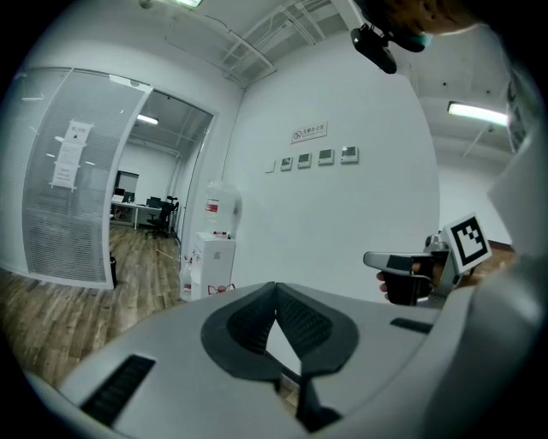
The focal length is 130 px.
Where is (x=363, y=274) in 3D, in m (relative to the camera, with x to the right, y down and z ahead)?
(0.390, 0.240, 0.467)

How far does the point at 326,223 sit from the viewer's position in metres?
0.613

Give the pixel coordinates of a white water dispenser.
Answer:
(212, 256)

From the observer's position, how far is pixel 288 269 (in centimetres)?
72.7

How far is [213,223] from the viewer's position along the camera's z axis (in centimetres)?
99.7

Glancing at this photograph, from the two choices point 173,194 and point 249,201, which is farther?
point 173,194

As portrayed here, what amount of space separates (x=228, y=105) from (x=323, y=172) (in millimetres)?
1864

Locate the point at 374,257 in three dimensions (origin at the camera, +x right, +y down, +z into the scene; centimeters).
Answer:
(16.3, 6.2, 17.2)

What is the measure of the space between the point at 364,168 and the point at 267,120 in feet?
3.237

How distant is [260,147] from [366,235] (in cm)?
103.1

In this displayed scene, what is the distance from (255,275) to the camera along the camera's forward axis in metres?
0.905

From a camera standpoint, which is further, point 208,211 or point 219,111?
point 219,111

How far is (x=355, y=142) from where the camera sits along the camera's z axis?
1.770 ft

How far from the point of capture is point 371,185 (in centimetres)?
48.8

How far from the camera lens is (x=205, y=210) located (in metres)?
1.009

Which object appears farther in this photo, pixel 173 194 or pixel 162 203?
pixel 173 194

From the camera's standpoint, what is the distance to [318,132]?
0.689 meters

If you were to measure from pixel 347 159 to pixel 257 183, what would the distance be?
2.186ft
